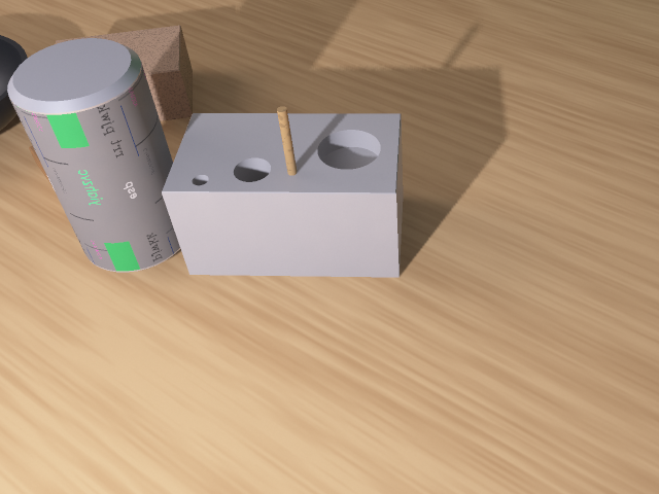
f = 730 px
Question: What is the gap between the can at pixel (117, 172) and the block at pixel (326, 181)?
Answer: 0.6 centimetres

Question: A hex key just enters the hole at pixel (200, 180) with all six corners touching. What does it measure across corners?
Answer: 0.9 centimetres

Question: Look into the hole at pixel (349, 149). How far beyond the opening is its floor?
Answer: 1.3 centimetres

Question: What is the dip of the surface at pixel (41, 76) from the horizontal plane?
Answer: 0 degrees

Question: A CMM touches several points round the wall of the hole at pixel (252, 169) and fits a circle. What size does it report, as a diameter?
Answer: 2.0 centimetres

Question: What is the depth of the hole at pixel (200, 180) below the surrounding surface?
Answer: 0.6 centimetres

